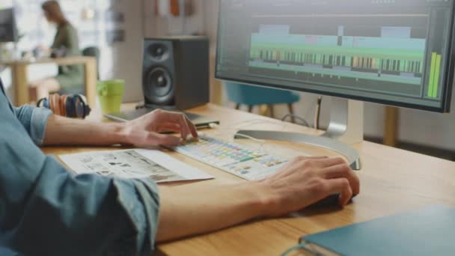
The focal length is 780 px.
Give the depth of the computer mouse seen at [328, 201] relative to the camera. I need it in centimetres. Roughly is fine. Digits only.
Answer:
126
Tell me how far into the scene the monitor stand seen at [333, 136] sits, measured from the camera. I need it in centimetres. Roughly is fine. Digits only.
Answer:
164
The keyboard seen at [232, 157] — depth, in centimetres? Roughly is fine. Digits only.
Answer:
149
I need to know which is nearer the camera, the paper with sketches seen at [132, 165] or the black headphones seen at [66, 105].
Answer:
paper with sketches
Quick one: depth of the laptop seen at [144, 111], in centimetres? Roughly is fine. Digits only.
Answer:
195
